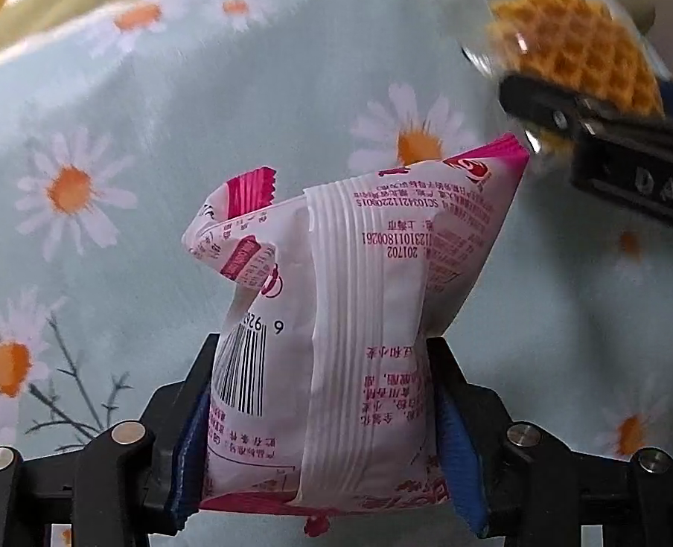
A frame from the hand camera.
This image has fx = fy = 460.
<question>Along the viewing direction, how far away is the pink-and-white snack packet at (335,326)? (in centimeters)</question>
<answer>Roughly 8.8 cm</answer>
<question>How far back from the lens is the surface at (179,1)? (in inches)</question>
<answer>Roughly 7.5 in</answer>
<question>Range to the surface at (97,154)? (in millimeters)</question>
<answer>Roughly 161 mm</answer>
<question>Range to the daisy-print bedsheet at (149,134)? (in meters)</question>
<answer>Roughly 0.167 m</answer>
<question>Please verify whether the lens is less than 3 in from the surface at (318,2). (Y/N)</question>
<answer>N</answer>
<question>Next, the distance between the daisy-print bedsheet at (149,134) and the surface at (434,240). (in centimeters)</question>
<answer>Roughly 12.8 cm</answer>
